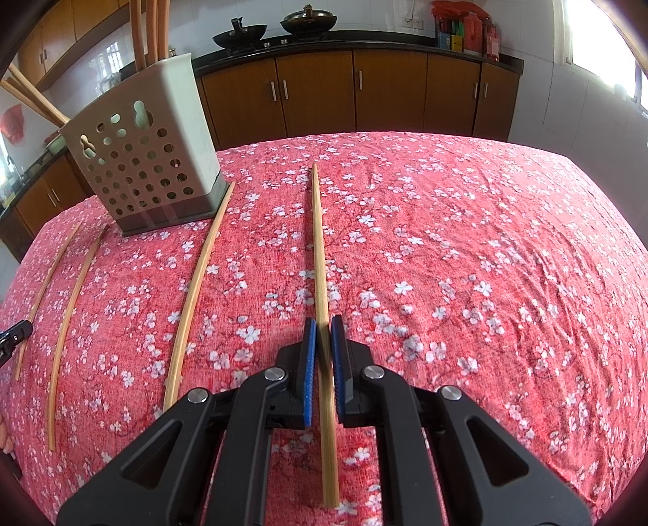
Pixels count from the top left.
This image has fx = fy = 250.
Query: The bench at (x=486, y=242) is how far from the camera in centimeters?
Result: 16.4 centimetres
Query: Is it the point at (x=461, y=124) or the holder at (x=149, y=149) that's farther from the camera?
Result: The point at (x=461, y=124)
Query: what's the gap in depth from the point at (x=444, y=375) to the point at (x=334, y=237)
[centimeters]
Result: 7.0 centimetres
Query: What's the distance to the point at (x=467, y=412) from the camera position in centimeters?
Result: 5.2 centimetres
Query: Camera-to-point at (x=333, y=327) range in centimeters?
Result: 10.9 centimetres
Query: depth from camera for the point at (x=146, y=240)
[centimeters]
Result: 19.6 centimetres
